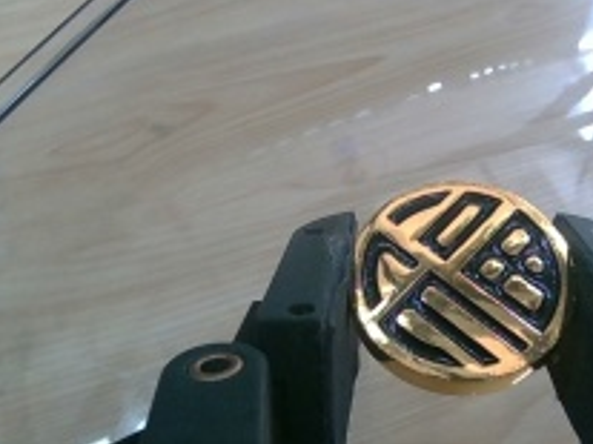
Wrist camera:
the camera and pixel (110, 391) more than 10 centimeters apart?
yes

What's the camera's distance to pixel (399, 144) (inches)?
9

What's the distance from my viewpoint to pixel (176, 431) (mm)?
63

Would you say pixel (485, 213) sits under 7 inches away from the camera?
yes

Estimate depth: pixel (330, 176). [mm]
228

